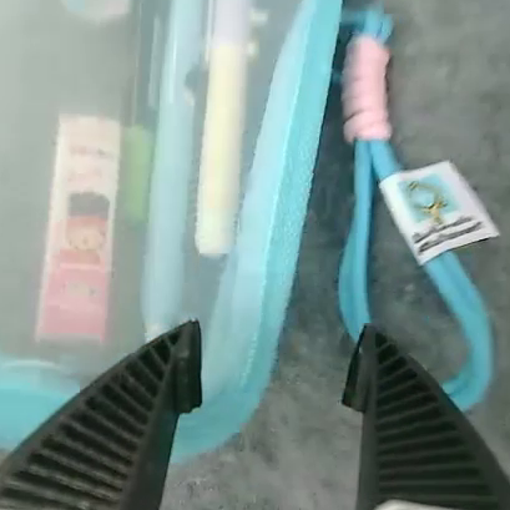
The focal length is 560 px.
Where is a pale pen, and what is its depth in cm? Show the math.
Position in the image: (222, 104)
Endpoints: (206, 103), (246, 106)
Apparent size = sqrt((246 - 206)^2 + (106 - 103)^2) = 40 px
Physical size: about 1.3 cm
Distance from the camera = focal length * physical size / apparent size = 560 * 1.3 / 40 = 18.2 cm
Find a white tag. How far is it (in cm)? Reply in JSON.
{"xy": [437, 212], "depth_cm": 18.6}
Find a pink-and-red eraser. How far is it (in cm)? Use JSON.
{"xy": [79, 222], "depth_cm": 17.8}
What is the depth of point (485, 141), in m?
0.200
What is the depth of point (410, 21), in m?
0.202
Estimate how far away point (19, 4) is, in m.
0.185
